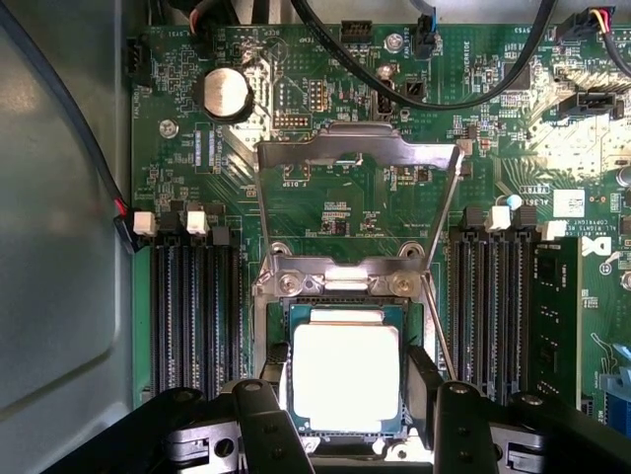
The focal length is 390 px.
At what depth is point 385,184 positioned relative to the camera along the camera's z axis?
0.162 meters

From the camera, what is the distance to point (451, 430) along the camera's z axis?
82 millimetres

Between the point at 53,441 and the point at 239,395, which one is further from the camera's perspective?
the point at 53,441

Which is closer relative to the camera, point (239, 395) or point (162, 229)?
point (239, 395)

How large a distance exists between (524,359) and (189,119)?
0.560ft

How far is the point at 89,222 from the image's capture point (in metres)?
0.138

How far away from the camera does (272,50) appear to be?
0.162 meters

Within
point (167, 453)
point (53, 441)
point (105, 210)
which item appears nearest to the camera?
point (167, 453)

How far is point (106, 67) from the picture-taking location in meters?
0.148

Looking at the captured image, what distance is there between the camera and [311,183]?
0.534 ft

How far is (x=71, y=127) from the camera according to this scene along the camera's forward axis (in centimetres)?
12.8

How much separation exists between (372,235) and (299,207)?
0.033 metres

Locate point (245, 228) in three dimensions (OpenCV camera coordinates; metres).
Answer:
(-0.029, -0.005, 0.163)

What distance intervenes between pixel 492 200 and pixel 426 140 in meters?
0.037

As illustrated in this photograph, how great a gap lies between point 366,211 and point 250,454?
10.9 centimetres

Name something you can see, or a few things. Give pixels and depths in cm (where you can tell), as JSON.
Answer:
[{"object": "socket", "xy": [340, 283], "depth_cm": 15.7}, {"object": "load plate", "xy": [357, 150], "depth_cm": 11.2}, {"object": "cpu", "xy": [347, 375], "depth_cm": 15.5}, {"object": "thin retention lever", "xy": [437, 232]}]

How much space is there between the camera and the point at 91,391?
0.139 metres

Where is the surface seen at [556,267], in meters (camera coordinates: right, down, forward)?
(0.088, 0.009, 0.141)
